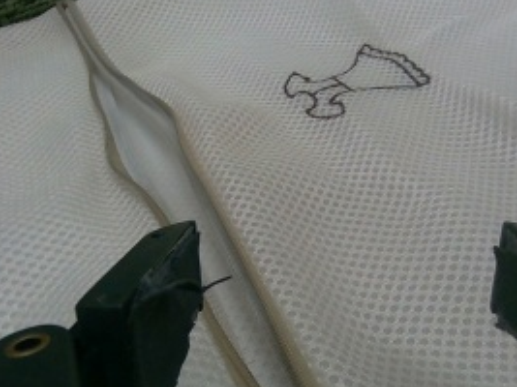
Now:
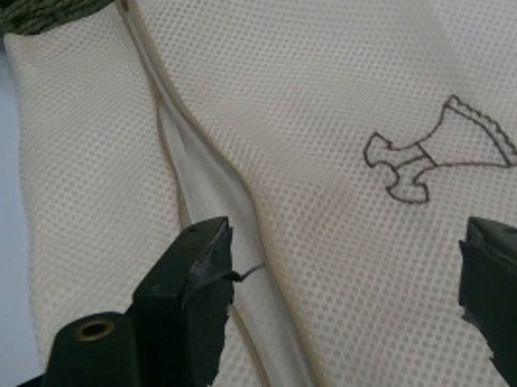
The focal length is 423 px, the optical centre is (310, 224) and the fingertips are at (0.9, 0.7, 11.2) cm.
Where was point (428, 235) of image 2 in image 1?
[347, 138]
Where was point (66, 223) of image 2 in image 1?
out of view
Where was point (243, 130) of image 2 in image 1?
[171, 82]
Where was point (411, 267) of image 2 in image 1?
[332, 164]
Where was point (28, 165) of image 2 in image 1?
out of view
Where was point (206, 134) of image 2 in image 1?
[136, 84]
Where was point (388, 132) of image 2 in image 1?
[305, 71]
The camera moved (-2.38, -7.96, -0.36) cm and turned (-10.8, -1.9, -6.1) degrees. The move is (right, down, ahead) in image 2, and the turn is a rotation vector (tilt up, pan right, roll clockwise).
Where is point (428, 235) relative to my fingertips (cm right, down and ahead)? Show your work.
Match in image 1: (347, 138)
Lens distortion: small
Corrected for the turn = (347, 138) rotated by (10.8, 1.9, 6.1) degrees = (378, 56)
Disparity in y = 56 - 235 = -179 px
Pixels from centre = 56 - 224 = -168 px
Depth = (focal length · move down - pixels from centre · move ahead) / disparity = (423 · (-7.96) - (-168) · (-0.36)) / (-179) = (-3367.08 - 60.48) / (-179) = -3427.56 / (-179) = 19.1 cm
Right of the camera = (x - centre x) · depth / focal length = (428 - 310) · 19.1 / 423 = 5.3 cm
Down from the camera = (y - centre y) · depth / focal length = (235 - 224) · 19.1 / 423 = 0.5 cm
From the fingertips = (right, down, depth) - fingertips = (5.3, 0.5, 19.1) - (0.9, 0.7, 11.2) = (4.4, -0.2, 7.9) cm
Would closing now pinch that exact spot? no
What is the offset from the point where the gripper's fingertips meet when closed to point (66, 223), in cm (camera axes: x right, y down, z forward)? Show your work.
Match in image 1: out of view, so can't triangulate
Estimated depth ≈ 19.6 cm
Right of the camera = (x - centre x) · depth / focal length = (66 - 310) · 19.6 / 423 = -11.3 cm
Down from the camera = (y - centre y) · depth / focal length = (223 - 224) · 19.6 / 423 = 0.0 cm
From the fingertips = (right, down, depth) - fingertips = (-11.3, 0.0, 19.6) - (0.9, 0.7, 11.2) = (-12.2, -0.7, 8.4) cm
Would closing now pinch that exact spot? no
